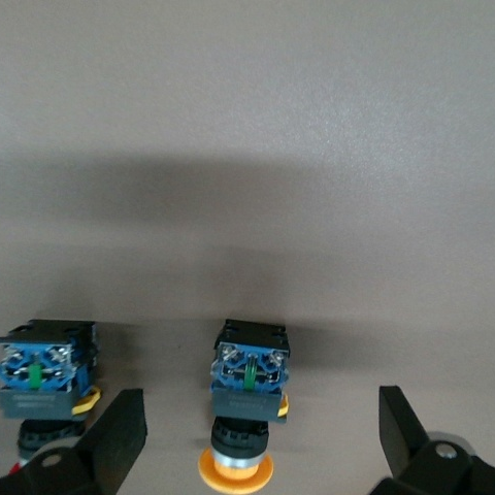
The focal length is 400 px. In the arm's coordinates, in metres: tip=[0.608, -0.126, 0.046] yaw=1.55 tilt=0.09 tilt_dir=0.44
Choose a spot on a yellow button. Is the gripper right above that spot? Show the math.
Yellow button: pixel (246, 392)
Where the gripper would land: (262, 362)
Gap right in the picture ≈ -0.008 m
Gap up in the picture ≈ -0.014 m
Picture right, in the arm's axes = (cos(yaw), sin(yaw)) = (cos(1.55), sin(1.55)) = (0.021, 1.000)
Picture up, in the arm's axes = (-sin(yaw), cos(yaw)) = (-1.000, 0.021)
Move = gap right × picture right + gap up × picture up = -0.008 × (0.021, 1.000) + (-0.014) × (-1.000, 0.021) = (0.014, -0.008) m
Target = tip + move = (0.608, -0.126) + (0.014, -0.008) = (0.622, -0.134) m
Length of the move = √(0.014² + (-0.008)²) = 0.016 m
Lined up (within 0.02 m)? 0.016 < 0.02, so yes
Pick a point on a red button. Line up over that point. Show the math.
Red button: pixel (43, 377)
Where the gripper would land: (262, 362)
Gap right in the picture ≈ -0.103 m
Gap up in the picture ≈ -0.003 m
Picture right, in the arm's axes = (cos(yaw), sin(yaw)) = (cos(1.55), sin(1.55)) = (0.021, 1.000)
Picture up, in the arm's axes = (-sin(yaw), cos(yaw)) = (-1.000, 0.021)
Move = gap right × picture right + gap up × picture up = -0.103 × (0.021, 1.000) + (-0.003) × (-1.000, 0.021) = (0.001, -0.103) m
Target = tip + move = (0.608, -0.126) + (0.001, -0.103) = (0.609, -0.229) m
Length of the move = √(0.001² + (-0.103)²) = 0.103 m
Already lined up (within 0.02 m)? 0.103 ≥ 0.02, so no
